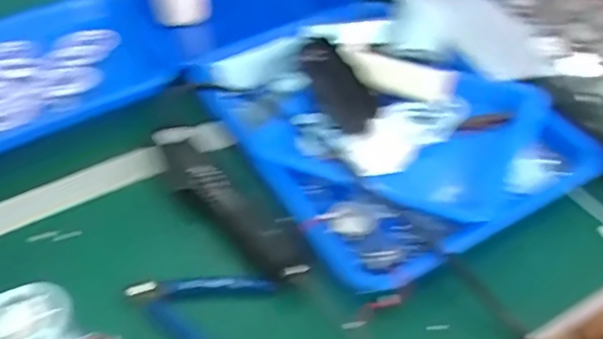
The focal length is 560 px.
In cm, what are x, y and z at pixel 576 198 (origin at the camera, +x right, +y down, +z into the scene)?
(23.4, 2.4, 48.6)

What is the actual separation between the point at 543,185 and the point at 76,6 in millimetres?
635

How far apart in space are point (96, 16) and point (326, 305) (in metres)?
0.538

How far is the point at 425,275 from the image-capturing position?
411mm

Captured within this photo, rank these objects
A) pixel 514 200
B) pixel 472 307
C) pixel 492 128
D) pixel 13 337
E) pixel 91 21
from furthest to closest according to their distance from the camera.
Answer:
pixel 91 21 → pixel 492 128 → pixel 514 200 → pixel 472 307 → pixel 13 337

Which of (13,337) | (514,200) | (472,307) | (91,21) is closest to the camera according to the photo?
(13,337)

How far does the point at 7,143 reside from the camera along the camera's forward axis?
577 millimetres

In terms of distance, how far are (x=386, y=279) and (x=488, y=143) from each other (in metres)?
0.177

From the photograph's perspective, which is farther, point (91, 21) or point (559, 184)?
point (91, 21)

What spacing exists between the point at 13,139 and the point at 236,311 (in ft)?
1.064

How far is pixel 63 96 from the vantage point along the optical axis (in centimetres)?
62.2

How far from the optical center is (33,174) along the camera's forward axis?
57.1 cm

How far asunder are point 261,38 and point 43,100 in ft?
1.125

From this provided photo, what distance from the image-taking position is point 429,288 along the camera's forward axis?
417 mm

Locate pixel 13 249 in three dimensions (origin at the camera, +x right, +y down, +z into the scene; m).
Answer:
(-0.247, 0.069, 0.481)

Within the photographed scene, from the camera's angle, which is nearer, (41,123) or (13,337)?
(13,337)

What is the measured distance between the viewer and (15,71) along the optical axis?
0.662 meters

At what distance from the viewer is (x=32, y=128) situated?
1.933ft

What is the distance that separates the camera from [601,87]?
21.09 inches

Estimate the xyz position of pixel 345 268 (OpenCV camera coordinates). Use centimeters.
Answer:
(3.3, 7.5, 42.8)

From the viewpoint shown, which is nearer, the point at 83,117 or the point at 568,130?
the point at 568,130

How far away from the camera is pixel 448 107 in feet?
1.737

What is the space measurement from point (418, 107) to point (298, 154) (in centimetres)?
12.1
